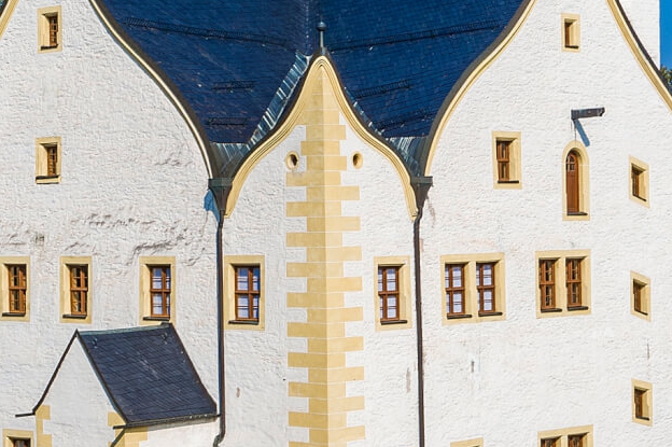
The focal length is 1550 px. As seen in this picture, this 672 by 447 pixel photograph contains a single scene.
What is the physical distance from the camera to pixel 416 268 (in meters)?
28.9

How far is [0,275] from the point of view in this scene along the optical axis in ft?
107

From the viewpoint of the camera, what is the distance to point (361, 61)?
3288 cm

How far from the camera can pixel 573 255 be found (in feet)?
104

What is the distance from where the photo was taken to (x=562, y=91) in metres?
31.6

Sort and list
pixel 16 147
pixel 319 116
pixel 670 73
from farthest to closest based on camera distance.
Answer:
pixel 670 73
pixel 16 147
pixel 319 116

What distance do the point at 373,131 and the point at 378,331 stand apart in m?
3.64

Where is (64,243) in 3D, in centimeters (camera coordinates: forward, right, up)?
(3171, -560, -42)

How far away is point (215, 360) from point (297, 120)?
192 inches

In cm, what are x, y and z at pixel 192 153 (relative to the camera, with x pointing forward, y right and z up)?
(2949, -274, 134)

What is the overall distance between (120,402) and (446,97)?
8.50 m

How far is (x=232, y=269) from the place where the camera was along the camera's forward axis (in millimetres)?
28846

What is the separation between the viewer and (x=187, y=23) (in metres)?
32.2

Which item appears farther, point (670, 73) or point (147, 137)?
point (670, 73)

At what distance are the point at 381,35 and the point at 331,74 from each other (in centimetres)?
579

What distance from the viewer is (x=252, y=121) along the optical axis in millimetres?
30585

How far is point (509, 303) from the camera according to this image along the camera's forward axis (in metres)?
30.7

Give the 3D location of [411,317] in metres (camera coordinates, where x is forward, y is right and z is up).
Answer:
(28.86, 1.42, -1.75)

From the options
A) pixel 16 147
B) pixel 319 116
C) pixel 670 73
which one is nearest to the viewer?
pixel 319 116

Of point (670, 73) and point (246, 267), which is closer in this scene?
point (246, 267)

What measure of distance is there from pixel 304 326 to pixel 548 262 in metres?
6.29

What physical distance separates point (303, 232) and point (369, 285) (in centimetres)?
160
